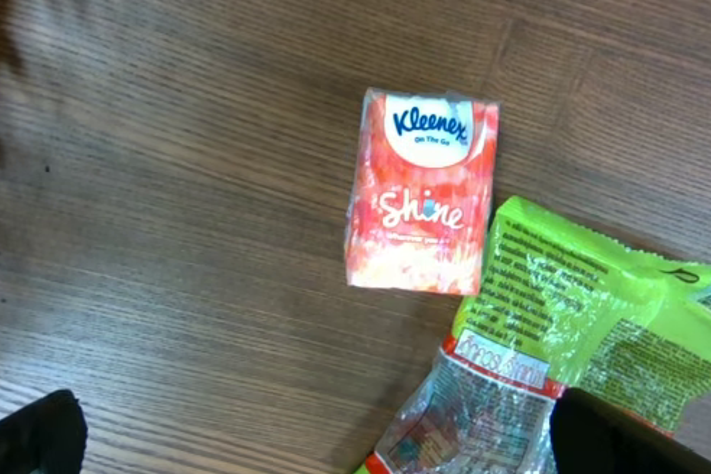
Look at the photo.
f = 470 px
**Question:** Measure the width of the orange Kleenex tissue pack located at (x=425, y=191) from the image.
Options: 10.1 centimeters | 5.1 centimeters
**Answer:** 5.1 centimeters

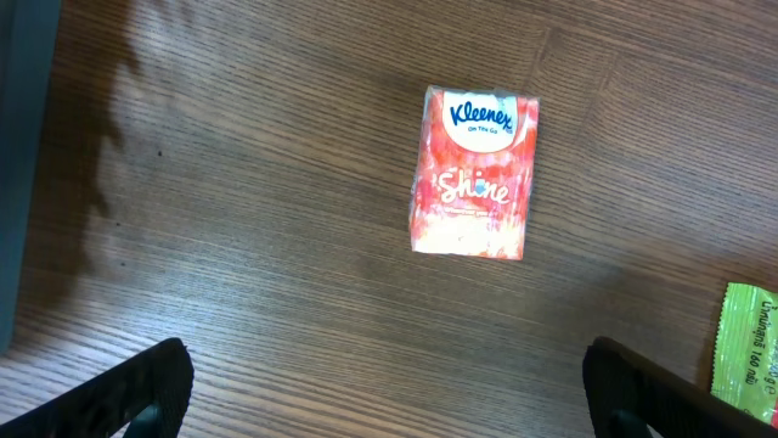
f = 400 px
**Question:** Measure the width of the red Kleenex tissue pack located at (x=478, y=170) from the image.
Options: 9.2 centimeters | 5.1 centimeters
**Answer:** 5.1 centimeters

